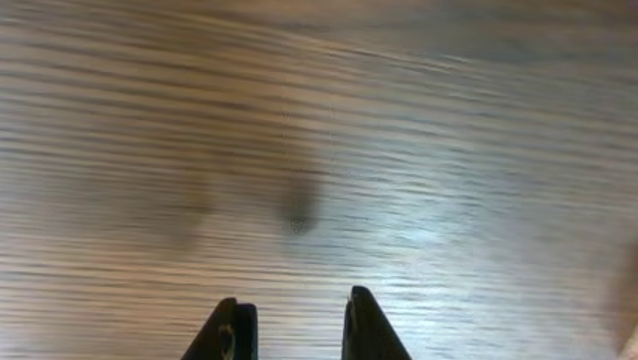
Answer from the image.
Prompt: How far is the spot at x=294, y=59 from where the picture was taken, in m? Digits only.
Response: 0.085

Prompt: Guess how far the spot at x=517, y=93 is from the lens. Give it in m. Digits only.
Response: 0.096

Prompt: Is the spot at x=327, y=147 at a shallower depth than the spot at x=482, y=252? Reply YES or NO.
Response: YES.

